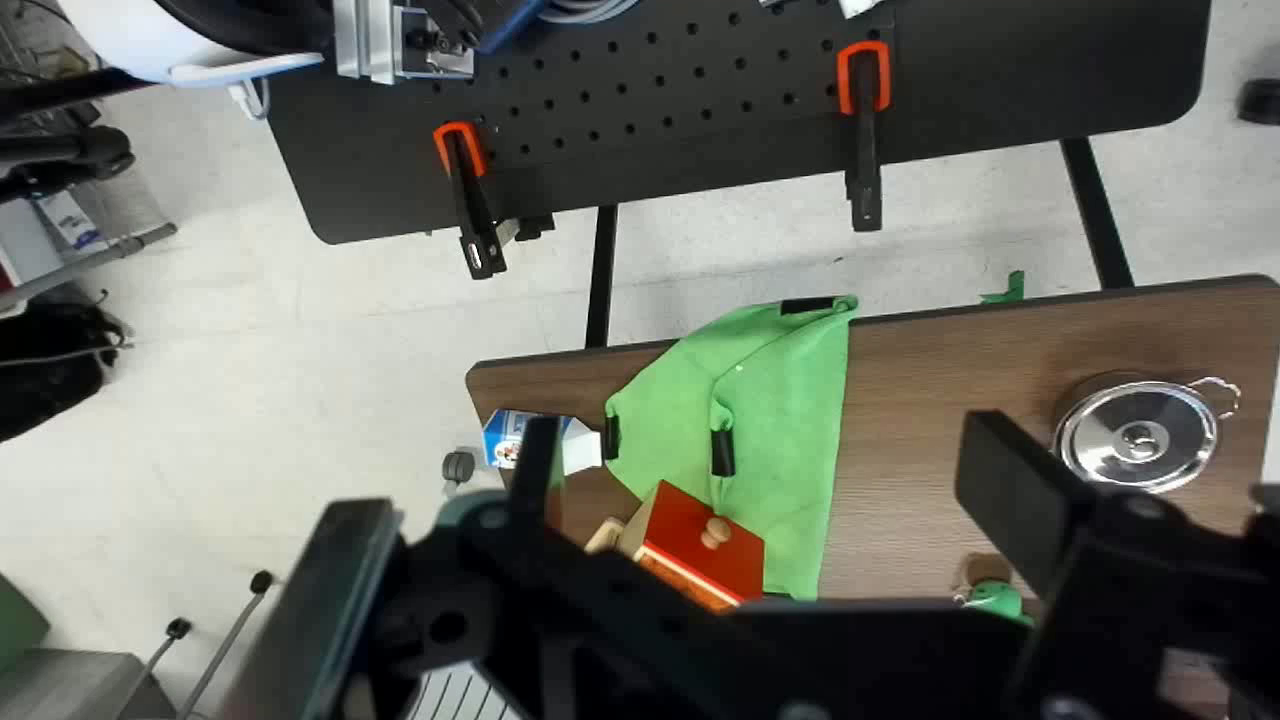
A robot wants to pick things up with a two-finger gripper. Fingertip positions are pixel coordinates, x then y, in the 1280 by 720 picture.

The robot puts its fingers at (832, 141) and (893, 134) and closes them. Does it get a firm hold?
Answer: Yes

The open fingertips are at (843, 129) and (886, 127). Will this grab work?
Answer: Yes

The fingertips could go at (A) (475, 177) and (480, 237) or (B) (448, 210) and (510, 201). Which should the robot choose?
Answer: B

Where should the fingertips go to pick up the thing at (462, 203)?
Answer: [[447, 224], [507, 174]]

